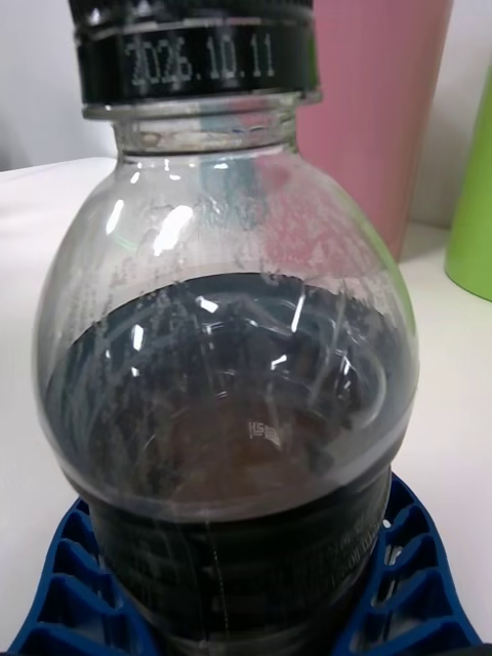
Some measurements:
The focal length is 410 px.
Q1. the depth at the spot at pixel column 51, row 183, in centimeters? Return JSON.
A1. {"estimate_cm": 79}

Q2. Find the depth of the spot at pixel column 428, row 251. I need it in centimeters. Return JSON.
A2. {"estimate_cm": 44}

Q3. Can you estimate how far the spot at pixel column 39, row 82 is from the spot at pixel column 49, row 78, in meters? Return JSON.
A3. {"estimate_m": 0.07}

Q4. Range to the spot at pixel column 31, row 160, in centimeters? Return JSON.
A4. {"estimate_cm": 136}

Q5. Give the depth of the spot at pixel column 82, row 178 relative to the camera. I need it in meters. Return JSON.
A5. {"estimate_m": 0.82}

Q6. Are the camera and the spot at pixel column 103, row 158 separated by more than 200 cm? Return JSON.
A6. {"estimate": false}

